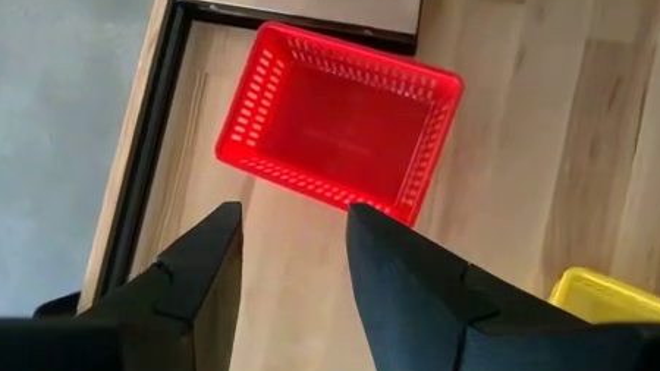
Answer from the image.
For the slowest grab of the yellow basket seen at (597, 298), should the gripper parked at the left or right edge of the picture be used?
left

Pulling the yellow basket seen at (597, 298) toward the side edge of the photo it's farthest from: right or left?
left

